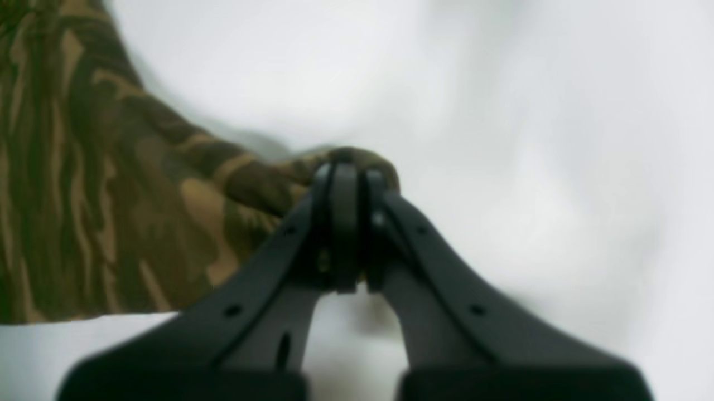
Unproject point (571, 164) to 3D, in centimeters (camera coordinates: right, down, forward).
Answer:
(9.0, -1.5, 12.8)

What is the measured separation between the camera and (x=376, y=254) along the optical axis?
97 millimetres

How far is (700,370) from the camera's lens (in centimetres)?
12.0

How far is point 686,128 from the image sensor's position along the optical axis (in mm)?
118

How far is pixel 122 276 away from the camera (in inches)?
6.37

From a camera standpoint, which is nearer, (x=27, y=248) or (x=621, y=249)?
(x=621, y=249)

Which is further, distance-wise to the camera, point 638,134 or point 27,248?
point 27,248

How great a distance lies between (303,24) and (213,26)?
0.052 meters

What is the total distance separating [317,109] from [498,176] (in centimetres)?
9.1

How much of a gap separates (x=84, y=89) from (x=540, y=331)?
22.5 cm

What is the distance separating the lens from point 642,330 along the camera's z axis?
0.124 metres

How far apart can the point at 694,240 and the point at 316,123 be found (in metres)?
0.167

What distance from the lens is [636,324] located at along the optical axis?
4.92 inches

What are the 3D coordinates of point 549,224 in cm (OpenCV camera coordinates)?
(8.2, 1.0, 13.1)

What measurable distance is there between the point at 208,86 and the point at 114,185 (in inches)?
2.82

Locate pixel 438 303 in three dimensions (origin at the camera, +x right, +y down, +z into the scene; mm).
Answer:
(16, 21, 62)

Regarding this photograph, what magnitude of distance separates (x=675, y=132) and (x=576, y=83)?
42mm

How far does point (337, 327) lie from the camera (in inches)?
6.07

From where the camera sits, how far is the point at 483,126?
136 mm

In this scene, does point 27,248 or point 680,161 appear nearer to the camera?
point 680,161

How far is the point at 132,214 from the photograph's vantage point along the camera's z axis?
158 millimetres
